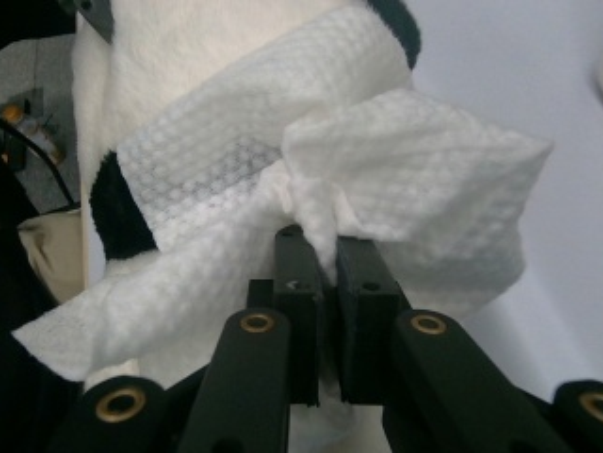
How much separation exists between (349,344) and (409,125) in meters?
0.05

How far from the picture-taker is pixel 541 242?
0.22 metres

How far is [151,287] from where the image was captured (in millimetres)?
90

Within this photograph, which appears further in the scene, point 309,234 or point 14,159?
point 14,159

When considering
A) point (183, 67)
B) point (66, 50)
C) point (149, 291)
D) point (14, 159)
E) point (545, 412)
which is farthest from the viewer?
point (66, 50)

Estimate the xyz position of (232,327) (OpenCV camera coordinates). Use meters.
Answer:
(-0.012, 0.017, 0.068)

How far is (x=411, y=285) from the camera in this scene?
0.11m

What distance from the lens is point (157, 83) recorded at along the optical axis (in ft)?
0.40

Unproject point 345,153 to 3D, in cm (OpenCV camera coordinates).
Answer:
(1.0, -1.7, 9.7)

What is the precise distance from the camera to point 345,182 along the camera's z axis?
10.3cm

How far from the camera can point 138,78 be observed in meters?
0.12

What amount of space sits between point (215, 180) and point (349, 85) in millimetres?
42

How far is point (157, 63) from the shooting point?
121mm

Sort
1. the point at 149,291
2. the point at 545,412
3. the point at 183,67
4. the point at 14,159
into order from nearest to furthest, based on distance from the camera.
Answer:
the point at 545,412 < the point at 149,291 < the point at 183,67 < the point at 14,159

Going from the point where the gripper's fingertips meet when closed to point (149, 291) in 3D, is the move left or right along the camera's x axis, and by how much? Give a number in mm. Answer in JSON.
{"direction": "left", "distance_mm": 36}

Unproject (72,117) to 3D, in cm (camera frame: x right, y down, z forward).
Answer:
(-73.0, -34.6, 125.8)

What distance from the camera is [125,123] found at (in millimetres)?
123

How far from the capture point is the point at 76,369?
97mm

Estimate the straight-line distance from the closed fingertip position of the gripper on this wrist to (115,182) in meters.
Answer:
0.06

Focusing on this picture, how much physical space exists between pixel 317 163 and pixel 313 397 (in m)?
0.05

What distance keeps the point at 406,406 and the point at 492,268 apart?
2.24 inches

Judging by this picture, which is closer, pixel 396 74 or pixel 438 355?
pixel 438 355

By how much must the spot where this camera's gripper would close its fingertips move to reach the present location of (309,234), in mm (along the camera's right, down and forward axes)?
(0, -5, -15)

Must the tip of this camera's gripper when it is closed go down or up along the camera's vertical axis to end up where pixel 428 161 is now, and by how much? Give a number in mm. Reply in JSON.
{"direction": "up", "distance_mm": 21}

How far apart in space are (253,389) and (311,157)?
0.06m

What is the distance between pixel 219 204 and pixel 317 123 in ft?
0.11

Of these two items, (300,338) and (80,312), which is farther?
(80,312)
